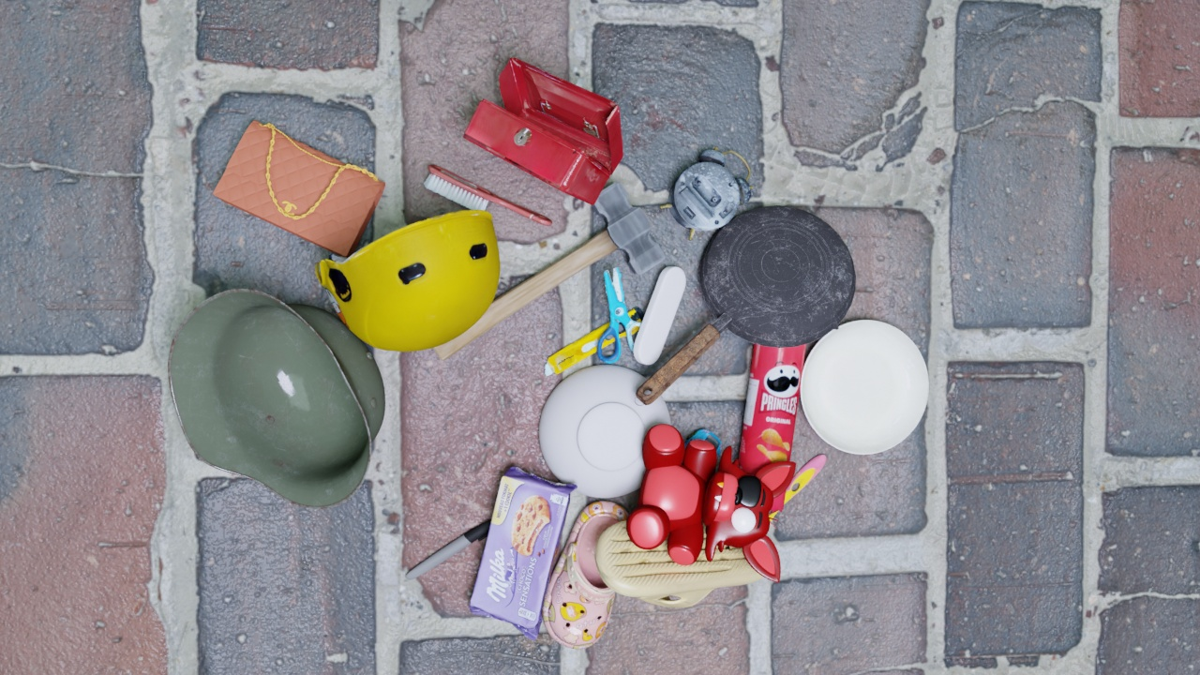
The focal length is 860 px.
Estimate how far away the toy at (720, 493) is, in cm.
106.0
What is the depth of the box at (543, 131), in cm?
104.5
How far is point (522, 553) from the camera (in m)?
1.074
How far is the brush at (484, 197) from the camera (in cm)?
110.4
